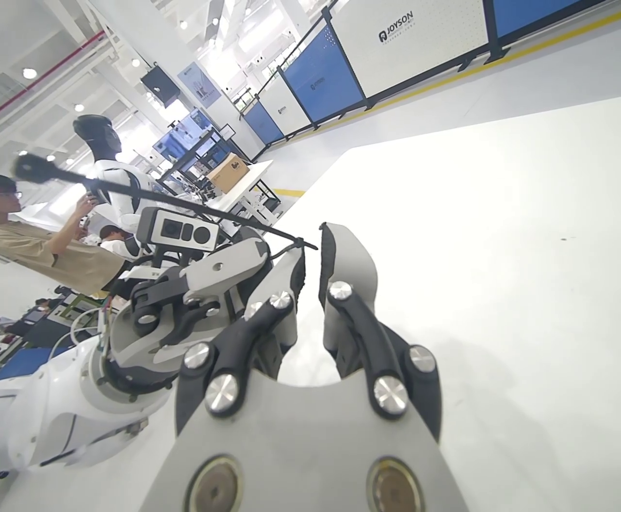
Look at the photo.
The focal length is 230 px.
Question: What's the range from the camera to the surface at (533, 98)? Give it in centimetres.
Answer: 119.4cm

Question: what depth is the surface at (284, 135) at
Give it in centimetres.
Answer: 444.3cm

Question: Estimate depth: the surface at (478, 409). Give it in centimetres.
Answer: 16.7cm

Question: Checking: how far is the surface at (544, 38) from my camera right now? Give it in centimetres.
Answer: 143.2cm

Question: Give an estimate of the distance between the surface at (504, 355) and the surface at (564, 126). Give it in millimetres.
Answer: 302mm

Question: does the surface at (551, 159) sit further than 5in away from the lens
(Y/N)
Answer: Y

